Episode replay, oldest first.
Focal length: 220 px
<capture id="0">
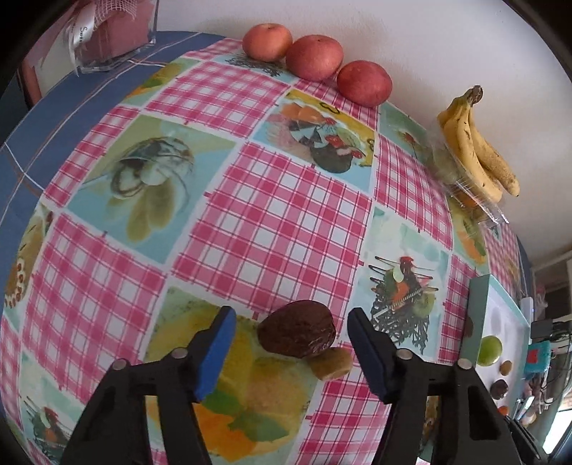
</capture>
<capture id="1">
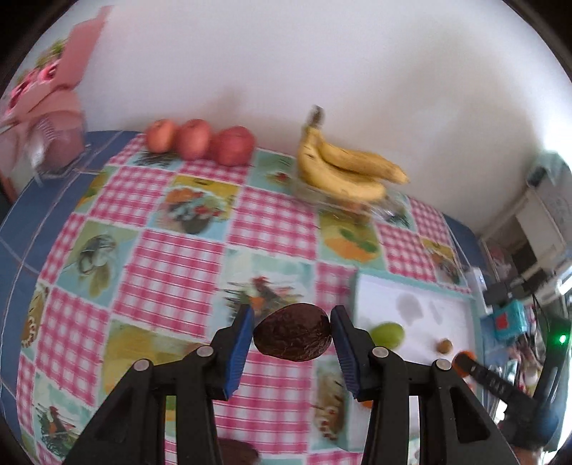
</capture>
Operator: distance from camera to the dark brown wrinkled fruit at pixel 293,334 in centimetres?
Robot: 10.7
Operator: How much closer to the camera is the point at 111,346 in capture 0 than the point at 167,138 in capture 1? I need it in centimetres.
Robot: 22.1
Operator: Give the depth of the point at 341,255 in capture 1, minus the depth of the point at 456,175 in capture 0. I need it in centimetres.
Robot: 10.5
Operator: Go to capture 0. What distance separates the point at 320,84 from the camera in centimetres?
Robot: 24.1
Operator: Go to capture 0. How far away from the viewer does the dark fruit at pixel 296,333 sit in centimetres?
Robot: 11.1
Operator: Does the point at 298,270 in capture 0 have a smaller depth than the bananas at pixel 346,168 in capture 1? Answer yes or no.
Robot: yes
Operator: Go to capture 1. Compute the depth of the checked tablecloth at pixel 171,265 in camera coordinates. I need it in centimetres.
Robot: 24.1
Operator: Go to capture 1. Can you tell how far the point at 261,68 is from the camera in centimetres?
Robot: 28.9
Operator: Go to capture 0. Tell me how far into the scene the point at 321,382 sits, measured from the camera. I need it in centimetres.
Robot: 13.0
